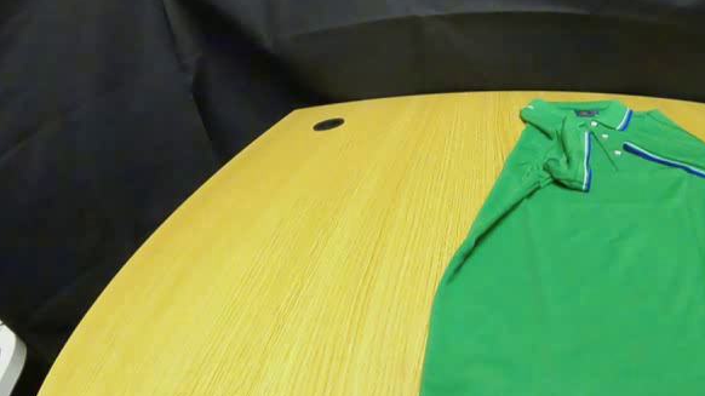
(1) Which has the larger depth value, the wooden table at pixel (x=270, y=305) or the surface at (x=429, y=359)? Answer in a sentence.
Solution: Between the wooden table at pixel (x=270, y=305) and the surface at (x=429, y=359), the greater distance from the camera belongs to the wooden table at pixel (x=270, y=305).
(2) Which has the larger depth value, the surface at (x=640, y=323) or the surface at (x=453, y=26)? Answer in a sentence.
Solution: Between the surface at (x=640, y=323) and the surface at (x=453, y=26), the greater distance from the camera belongs to the surface at (x=453, y=26).
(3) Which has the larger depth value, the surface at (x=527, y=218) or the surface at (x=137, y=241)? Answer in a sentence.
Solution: Between the surface at (x=527, y=218) and the surface at (x=137, y=241), the greater distance from the camera belongs to the surface at (x=137, y=241).
